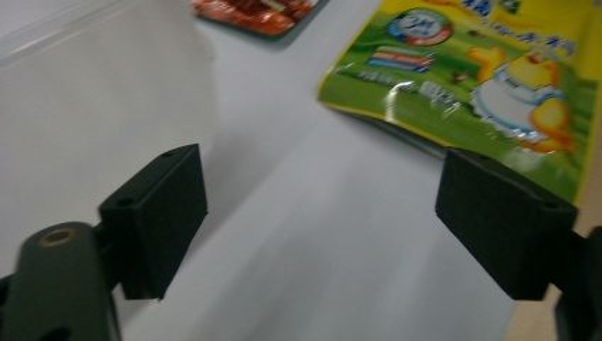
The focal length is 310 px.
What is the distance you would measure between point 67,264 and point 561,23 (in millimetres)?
303

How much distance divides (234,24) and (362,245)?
0.593 feet

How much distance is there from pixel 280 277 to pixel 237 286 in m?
0.019

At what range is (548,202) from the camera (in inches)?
2.70

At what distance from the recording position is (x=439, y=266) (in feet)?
0.464

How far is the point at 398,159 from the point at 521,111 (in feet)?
0.239

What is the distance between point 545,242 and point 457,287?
78mm

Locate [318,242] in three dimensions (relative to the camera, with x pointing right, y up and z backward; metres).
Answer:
(0.008, -0.034, -0.146)

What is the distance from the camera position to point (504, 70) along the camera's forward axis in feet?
0.596

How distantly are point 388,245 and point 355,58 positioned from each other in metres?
0.117

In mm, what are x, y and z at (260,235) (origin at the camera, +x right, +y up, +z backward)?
(-19, -31, -148)

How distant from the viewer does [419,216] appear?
15.5 centimetres

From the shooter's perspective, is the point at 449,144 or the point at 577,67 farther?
the point at 577,67

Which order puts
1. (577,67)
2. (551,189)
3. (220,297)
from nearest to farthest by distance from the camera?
(220,297) < (551,189) < (577,67)

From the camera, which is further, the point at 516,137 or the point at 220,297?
the point at 516,137

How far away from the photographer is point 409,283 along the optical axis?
137 millimetres

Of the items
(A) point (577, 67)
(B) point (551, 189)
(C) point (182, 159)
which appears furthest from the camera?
(A) point (577, 67)

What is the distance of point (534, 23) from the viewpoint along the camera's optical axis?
213 millimetres

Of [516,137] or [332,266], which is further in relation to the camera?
[516,137]

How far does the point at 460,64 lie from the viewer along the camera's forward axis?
0.597 ft

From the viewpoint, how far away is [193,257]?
142 mm

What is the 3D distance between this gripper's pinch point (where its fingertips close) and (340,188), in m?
0.052

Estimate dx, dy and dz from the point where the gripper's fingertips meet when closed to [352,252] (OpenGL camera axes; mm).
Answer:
(14, -36, -33)

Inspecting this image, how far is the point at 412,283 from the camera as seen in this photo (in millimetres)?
137

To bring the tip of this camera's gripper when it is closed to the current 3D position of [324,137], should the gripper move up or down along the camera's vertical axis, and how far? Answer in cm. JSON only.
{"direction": "up", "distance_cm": 2.2}

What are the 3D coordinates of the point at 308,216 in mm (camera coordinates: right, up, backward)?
(4, -23, -153)

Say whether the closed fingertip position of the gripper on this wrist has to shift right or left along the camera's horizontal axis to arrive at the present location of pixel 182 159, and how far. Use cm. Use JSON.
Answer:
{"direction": "left", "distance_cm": 4.5}
